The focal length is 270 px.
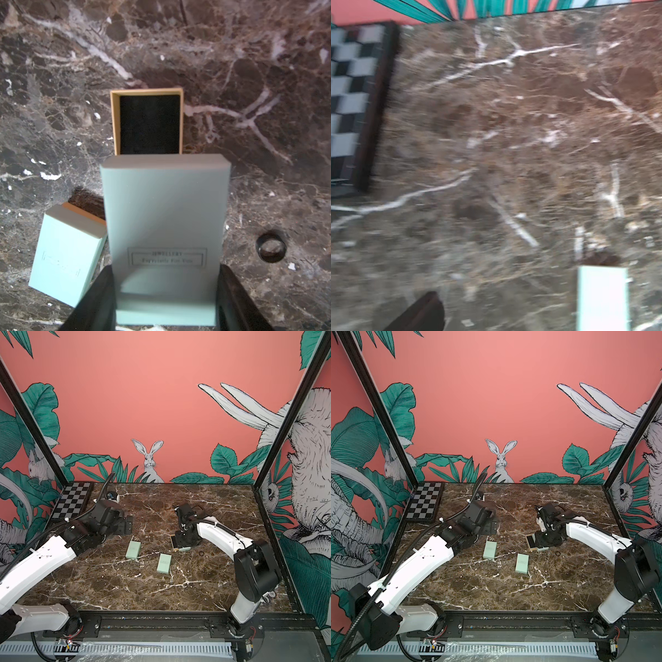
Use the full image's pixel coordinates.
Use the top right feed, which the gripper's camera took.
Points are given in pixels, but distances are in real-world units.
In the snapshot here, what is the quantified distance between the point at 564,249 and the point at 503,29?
0.372 meters

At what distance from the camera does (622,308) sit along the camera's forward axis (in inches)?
10.31

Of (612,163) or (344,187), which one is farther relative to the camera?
(344,187)

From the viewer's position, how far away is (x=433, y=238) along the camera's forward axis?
383 mm

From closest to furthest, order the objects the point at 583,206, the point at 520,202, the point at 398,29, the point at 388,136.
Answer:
the point at 583,206 → the point at 520,202 → the point at 388,136 → the point at 398,29

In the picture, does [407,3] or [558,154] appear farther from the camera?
[407,3]

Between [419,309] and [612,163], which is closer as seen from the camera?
[419,309]

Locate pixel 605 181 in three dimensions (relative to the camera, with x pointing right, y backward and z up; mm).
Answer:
(147, -340, -21)

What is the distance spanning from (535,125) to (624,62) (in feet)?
0.595

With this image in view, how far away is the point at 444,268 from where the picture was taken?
1.196ft

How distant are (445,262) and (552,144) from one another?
0.651 feet

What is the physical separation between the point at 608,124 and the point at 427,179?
10.58 inches

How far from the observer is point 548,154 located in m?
0.378

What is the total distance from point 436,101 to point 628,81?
0.308 metres

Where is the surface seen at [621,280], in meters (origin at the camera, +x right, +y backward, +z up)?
(0.135, -0.271, -0.119)

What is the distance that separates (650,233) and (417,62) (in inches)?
17.74

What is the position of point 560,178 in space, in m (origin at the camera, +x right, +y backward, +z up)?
(0.088, -0.360, -0.017)

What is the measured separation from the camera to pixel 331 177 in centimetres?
42.2

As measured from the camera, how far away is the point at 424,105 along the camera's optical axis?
46.8cm

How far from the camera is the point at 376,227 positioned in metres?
0.412

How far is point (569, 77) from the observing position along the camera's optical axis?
415 mm

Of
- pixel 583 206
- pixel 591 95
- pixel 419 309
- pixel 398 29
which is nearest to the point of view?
pixel 419 309

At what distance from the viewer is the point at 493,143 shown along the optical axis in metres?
0.409
